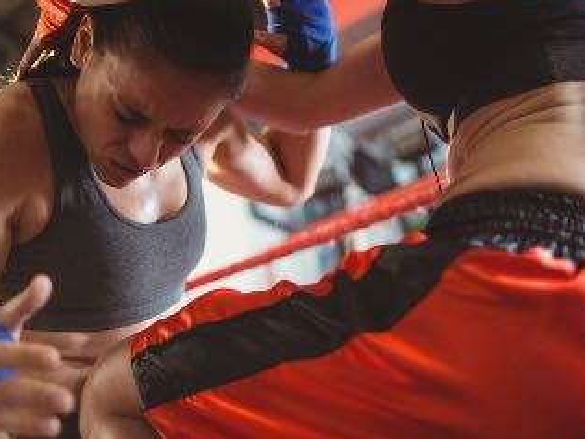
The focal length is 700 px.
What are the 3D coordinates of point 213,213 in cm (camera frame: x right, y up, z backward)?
(-53, 4, -466)

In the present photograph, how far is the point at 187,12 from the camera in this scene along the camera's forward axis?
107 cm

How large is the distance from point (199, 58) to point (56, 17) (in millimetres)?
253

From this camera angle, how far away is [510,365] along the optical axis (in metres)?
0.60

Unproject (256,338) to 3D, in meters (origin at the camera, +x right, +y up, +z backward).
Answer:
(-0.04, -0.12, -0.69)

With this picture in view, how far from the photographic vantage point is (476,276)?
636 millimetres

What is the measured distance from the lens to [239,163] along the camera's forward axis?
5.08 ft

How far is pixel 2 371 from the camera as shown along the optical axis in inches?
24.9

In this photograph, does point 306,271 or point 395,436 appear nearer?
point 395,436

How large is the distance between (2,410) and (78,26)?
31.1 inches

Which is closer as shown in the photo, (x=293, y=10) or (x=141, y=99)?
(x=141, y=99)

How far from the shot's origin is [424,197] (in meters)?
1.54

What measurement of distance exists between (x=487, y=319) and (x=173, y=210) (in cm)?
80

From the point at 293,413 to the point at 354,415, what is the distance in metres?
0.06

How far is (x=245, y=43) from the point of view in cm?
115

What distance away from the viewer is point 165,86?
105 centimetres

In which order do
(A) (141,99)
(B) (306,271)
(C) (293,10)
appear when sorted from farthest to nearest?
1. (B) (306,271)
2. (C) (293,10)
3. (A) (141,99)

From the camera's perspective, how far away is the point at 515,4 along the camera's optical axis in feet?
2.71

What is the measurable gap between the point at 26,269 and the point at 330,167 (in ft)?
17.1

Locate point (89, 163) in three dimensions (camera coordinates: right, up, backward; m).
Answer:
(-0.33, 0.09, -1.13)

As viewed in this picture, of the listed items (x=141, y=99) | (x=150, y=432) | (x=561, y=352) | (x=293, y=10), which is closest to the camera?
(x=561, y=352)

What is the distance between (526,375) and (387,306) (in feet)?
0.43

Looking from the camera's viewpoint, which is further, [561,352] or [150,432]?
[150,432]
